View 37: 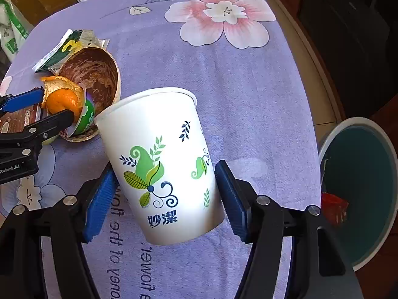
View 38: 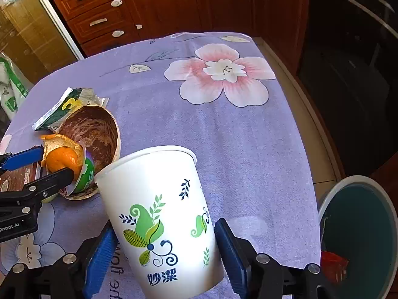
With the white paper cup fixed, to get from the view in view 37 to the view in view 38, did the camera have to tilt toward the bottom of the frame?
no
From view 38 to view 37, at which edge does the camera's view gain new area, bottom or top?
bottom
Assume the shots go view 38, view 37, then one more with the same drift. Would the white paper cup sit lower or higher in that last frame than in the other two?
higher
